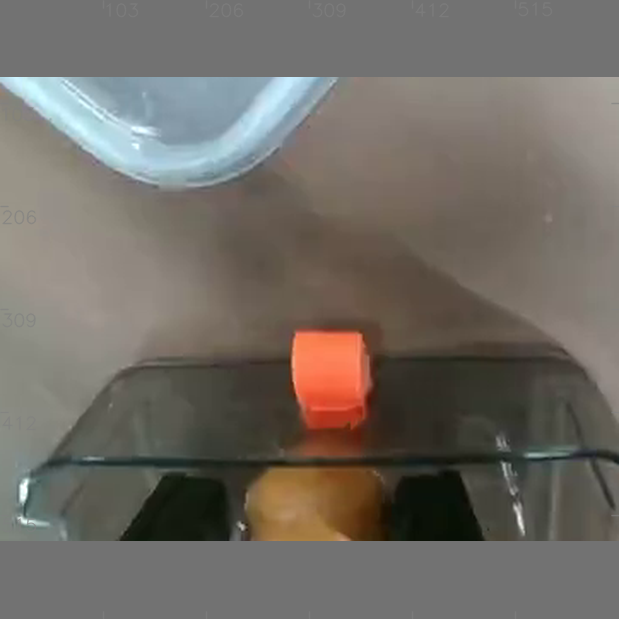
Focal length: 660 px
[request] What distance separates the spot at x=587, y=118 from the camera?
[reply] 137 mm.
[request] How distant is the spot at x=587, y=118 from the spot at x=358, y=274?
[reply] 62 mm.
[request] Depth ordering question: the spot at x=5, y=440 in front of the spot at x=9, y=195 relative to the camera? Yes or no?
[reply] No.
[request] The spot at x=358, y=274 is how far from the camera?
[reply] 160 mm.
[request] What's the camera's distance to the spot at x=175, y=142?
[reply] 151 mm.
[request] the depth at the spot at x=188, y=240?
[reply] 162 mm.
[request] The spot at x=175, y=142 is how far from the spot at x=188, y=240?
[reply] 24 mm.
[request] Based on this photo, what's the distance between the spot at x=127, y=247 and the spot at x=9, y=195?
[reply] 30 mm.
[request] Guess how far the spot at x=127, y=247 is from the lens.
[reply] 165 mm.
